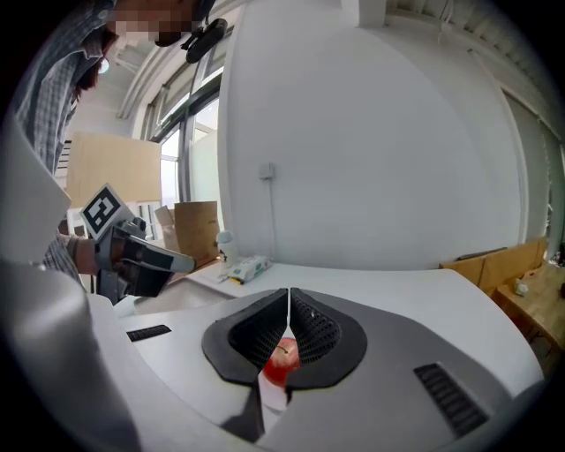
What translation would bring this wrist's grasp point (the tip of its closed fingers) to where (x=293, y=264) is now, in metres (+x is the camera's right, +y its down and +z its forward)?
(0.035, 0.174, 0.650)

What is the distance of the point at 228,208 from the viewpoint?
835mm

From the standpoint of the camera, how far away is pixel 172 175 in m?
2.18

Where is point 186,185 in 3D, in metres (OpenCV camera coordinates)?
(-1.290, -0.500, 1.419)

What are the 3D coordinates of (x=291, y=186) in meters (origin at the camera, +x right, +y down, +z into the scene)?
(0.017, -0.203, 0.687)

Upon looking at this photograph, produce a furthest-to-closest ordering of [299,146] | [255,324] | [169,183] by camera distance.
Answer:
[169,183] > [299,146] > [255,324]

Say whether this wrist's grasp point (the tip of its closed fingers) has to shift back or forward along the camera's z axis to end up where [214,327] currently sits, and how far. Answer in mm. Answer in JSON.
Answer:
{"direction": "back", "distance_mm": 57}

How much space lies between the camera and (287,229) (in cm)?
73.5

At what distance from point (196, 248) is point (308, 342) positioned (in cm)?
93.7

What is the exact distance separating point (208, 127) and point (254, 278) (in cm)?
186.0

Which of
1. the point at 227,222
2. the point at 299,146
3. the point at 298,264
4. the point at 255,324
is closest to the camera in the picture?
the point at 255,324

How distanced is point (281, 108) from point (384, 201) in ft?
2.47

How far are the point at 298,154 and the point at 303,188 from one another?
0.603 ft

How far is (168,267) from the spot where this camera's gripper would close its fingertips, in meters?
0.17

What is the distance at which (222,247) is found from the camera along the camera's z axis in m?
0.61

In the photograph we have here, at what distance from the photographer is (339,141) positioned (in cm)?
56.6

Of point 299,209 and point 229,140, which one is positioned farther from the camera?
point 229,140

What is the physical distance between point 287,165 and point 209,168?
3.664ft

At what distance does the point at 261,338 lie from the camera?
0.218ft

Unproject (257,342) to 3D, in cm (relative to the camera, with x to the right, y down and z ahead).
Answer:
(-1.9, 6.9, 6.3)

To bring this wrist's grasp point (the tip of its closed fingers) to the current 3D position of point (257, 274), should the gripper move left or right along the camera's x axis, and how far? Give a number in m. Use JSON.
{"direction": "left", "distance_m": 0.128}

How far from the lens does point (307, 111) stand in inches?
23.00

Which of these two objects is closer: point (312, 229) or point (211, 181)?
point (312, 229)

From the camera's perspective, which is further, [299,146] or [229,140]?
[229,140]

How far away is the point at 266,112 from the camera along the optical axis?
658 millimetres

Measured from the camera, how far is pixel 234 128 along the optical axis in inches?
29.40

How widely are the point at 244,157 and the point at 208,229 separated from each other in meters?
0.56
